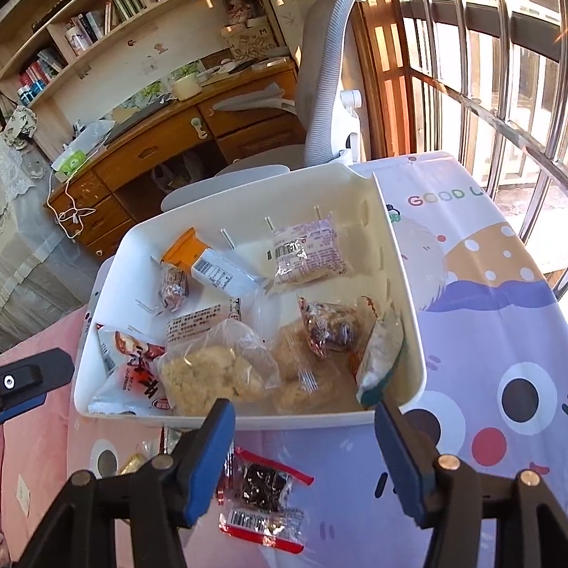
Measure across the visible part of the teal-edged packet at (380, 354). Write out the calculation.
Actual size ≈ 2.3 cm
Edge pixels: (365, 349), (397, 360)
Size in pixels = sqrt((397 - 365)^2 + (360 - 349)^2) = 34 px
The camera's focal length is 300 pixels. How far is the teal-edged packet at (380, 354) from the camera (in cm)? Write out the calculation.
Depth = focal length * actual size / size in pixels = 300 * 2.3 / 34 = 20.3 cm
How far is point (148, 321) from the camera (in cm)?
34.2
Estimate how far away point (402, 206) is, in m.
0.328
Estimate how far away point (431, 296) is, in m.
0.267
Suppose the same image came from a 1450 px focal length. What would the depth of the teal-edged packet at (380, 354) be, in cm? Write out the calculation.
Depth = focal length * actual size / size in pixels = 1450 * 2.3 / 34 = 98.1 cm
